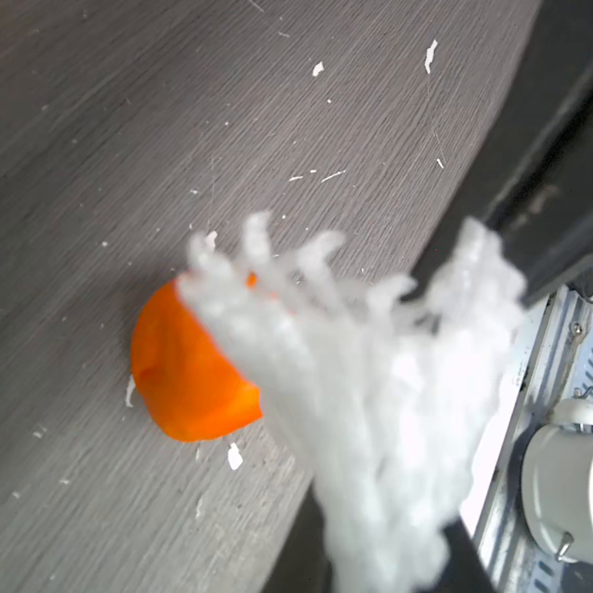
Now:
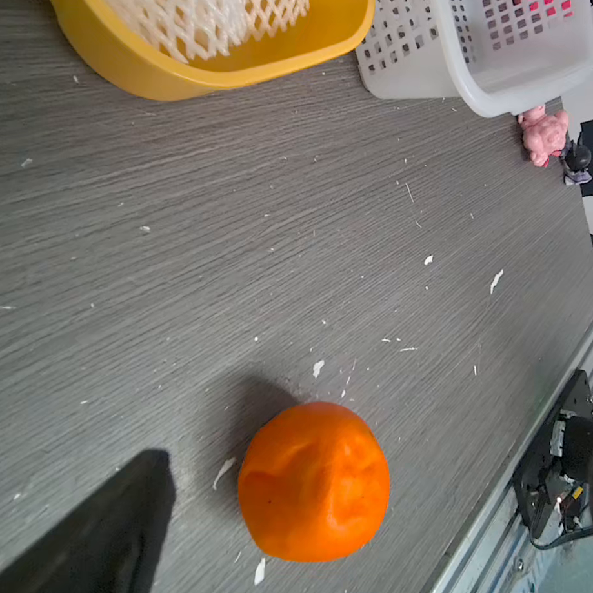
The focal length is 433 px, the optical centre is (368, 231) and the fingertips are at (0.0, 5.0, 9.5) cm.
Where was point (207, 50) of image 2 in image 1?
out of view
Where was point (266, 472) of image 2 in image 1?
[149, 366]
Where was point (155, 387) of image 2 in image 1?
out of view
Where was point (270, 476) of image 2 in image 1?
[151, 369]
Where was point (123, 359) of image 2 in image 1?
out of view
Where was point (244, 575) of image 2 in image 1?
[214, 467]
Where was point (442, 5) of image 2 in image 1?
out of view
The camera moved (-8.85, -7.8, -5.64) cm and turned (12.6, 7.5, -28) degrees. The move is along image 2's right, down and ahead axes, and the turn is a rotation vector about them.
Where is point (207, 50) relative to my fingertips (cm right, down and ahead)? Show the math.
Same point in image 1: out of view, so can't triangulate
Estimated depth ≈ 19.3 cm
Right of the camera ≈ -7.2 cm
Down from the camera ≈ -7.6 cm
Offset = (right, down, depth) - fingertips = (-7.2, -7.6, 19.3) - (0.0, 5.0, 9.5) = (-7.2, -12.6, 9.8) cm
Between the fingers? no
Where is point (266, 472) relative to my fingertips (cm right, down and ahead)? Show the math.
Same point in image 1: (149, 366)
Lens distortion: small
With the camera's turn undone = (149, 366) rotated by (-12.6, -7.5, 28) degrees = (-16, 334)
Shift in x = -16 - 266 = -282 px
Pixels from centre = -16 - 368 = -384 px
Depth = (focal length × move right - pixels from centre × move ahead) / shift = (433 × (-8.85) - (-384) × (-5.64)) / (-282) = (-3832.05 - 2165.76) / (-282) = -5997.81 / (-282) = 21.3 cm
Right of the camera ≈ -5.0 cm
Down from the camera ≈ 11.1 cm
Offset = (right, down, depth) - fingertips = (-5.0, 11.1, 21.3) - (0.0, 5.0, 9.5) = (-5.0, 6.1, 11.8) cm
Between the fingers? no
